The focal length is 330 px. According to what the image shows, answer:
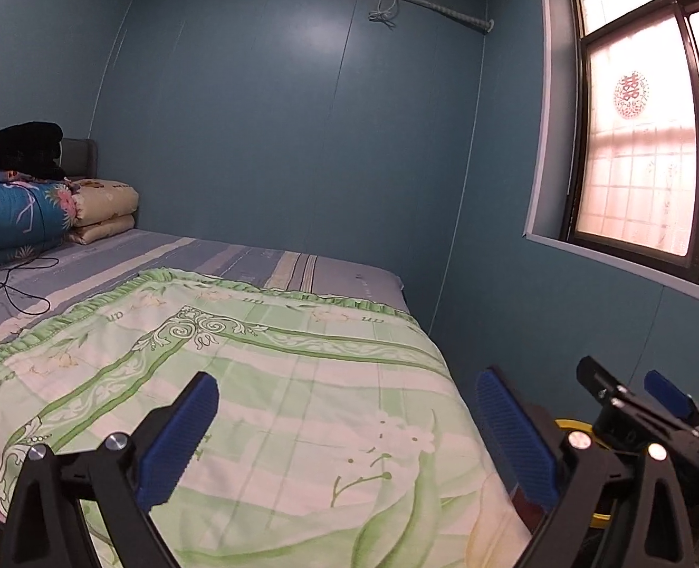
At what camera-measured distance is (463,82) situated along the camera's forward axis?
1.64 metres

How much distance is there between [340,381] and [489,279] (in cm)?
98.4

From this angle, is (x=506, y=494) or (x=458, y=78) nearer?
(x=506, y=494)

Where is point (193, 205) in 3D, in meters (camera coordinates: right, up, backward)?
(-0.998, 0.502, -1.862)

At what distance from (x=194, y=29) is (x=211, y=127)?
823 millimetres

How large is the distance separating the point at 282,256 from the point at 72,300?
1164 millimetres

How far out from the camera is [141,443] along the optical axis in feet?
0.23

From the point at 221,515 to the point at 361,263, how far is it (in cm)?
173.1

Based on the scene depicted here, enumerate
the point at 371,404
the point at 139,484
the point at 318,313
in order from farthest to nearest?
the point at 318,313 > the point at 371,404 > the point at 139,484

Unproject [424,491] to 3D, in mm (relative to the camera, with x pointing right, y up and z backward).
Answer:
(101, -277, -361)

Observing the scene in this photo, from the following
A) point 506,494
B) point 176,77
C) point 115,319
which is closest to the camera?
point 506,494

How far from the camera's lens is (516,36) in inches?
44.80

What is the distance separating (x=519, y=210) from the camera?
1.15 m

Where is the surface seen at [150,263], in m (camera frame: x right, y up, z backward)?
(-0.873, 0.087, -1.226)

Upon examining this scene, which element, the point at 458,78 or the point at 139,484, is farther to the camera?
the point at 458,78

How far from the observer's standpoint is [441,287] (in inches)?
77.74

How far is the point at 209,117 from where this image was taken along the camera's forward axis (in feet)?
5.62

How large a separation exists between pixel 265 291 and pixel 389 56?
1592mm

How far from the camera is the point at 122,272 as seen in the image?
1.06m

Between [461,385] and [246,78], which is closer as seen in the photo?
[461,385]

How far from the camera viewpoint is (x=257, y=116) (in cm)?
172.0

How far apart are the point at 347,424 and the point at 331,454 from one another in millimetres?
79

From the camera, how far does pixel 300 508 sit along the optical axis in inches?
12.45
